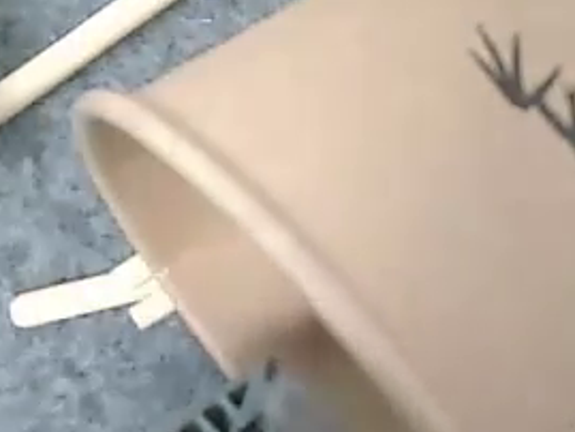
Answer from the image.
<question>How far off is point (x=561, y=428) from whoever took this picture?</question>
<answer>0.088m.</answer>
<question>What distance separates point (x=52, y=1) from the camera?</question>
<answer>0.178m.</answer>
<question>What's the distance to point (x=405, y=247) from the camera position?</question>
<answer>0.082m.</answer>
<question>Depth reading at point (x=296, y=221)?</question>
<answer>0.081m.</answer>
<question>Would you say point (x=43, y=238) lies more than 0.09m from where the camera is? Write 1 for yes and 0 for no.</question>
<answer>1</answer>
